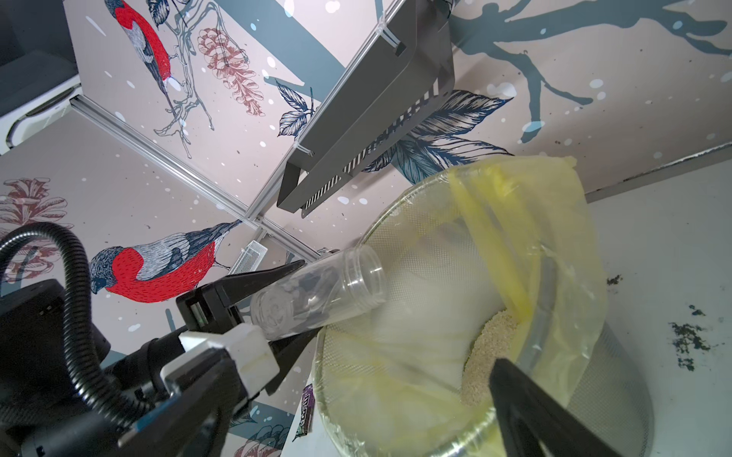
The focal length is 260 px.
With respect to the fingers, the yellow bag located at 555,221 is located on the right.
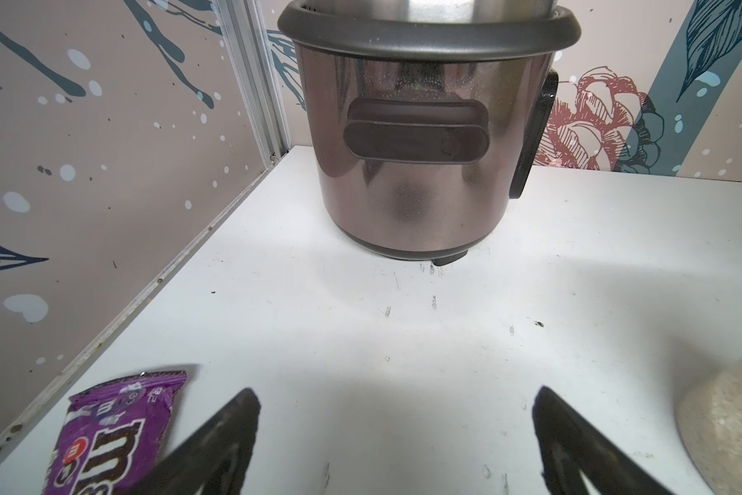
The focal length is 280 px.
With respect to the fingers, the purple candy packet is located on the left.
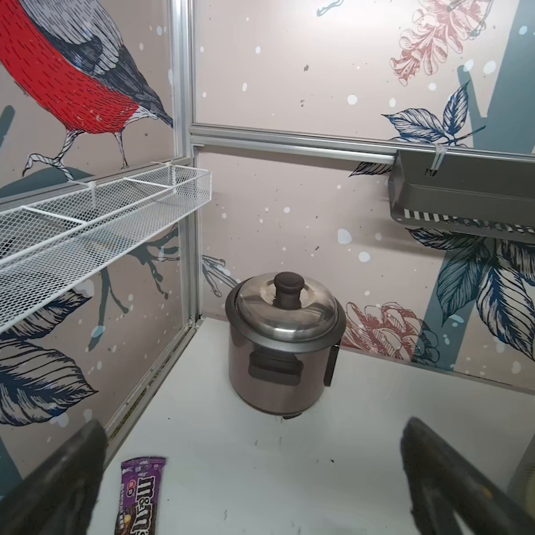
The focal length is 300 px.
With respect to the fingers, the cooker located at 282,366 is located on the right.
